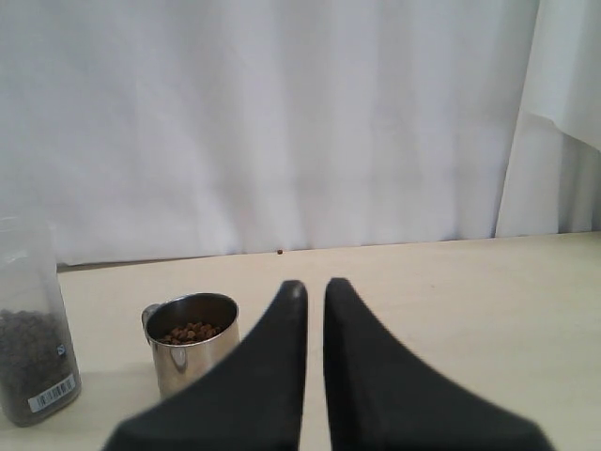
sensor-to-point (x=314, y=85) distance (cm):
65
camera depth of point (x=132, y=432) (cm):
5
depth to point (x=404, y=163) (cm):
70
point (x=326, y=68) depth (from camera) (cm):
64
